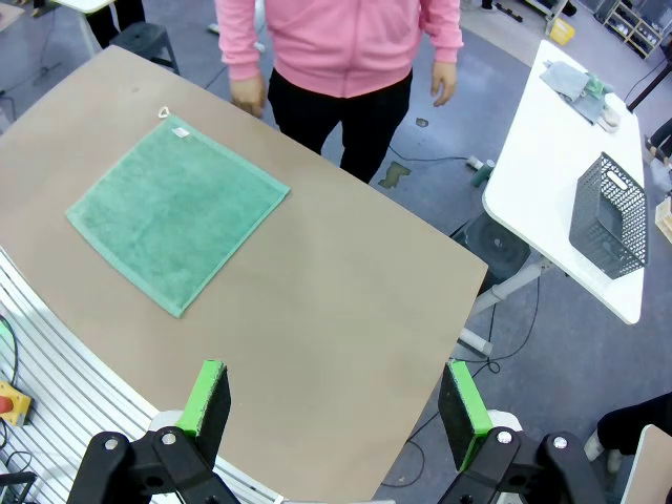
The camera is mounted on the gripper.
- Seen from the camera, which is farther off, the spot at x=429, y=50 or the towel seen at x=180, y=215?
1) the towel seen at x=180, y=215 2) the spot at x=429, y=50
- 2)
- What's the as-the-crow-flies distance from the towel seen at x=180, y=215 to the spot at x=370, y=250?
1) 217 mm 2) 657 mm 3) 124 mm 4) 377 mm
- 4)
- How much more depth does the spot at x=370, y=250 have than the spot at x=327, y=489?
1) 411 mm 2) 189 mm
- 2)
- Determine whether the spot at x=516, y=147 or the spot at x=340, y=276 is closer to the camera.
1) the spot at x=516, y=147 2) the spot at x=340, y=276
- 2)
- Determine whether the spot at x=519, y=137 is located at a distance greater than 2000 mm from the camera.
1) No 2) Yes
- 1)
